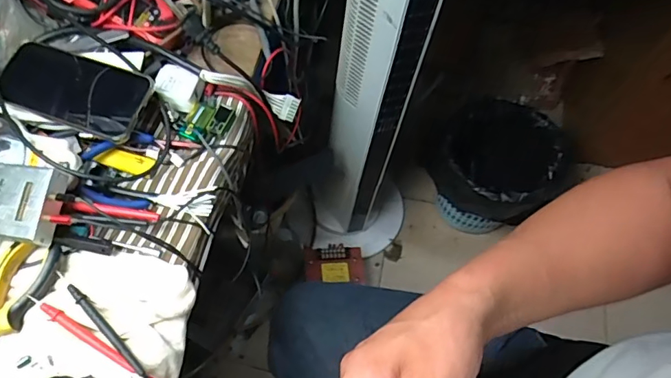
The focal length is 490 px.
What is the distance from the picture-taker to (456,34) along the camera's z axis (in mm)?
1308

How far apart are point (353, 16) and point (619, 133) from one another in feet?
2.50

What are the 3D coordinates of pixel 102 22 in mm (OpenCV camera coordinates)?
(-259, -185, 523)

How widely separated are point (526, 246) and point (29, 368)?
411mm

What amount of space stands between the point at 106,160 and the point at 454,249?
92.3 cm

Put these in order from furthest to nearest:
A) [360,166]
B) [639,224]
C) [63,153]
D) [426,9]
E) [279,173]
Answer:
1. [360,166]
2. [279,173]
3. [426,9]
4. [63,153]
5. [639,224]

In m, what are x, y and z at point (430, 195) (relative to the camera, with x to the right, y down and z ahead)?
(0.230, 0.018, 1.271)

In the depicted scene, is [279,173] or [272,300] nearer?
[279,173]

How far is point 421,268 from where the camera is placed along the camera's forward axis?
120.0 centimetres

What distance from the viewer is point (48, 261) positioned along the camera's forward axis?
40.6 cm

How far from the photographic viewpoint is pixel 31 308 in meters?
0.40

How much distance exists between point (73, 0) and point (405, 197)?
0.93 metres

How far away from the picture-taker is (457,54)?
54.33 inches

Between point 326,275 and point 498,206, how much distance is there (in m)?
0.38

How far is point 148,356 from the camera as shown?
39.9 cm

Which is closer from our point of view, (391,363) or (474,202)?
(391,363)

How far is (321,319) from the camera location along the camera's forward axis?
62.7cm

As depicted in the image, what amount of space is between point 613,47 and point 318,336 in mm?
1085

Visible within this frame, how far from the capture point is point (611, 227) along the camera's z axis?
384mm

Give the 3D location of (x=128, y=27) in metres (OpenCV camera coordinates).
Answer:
(-0.221, -0.173, 0.509)

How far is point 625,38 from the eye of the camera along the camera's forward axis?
1.27 metres

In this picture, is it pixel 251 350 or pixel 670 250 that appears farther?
pixel 251 350

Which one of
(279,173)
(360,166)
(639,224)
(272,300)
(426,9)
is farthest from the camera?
(272,300)
